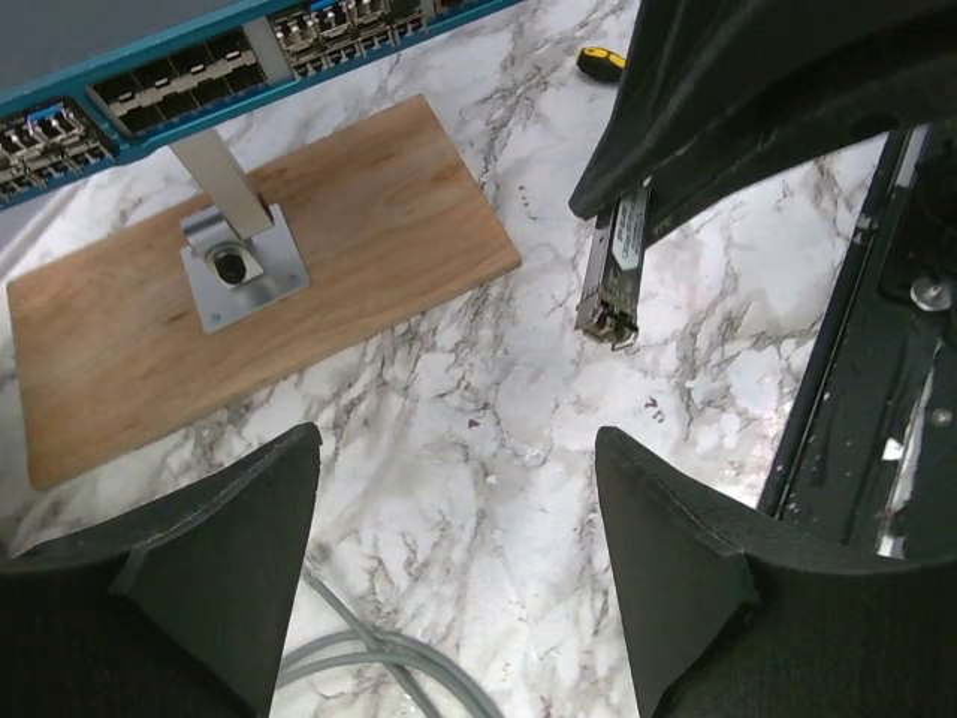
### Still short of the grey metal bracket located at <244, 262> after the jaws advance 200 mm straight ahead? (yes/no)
Yes

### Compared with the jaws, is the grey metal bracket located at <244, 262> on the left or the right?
Left

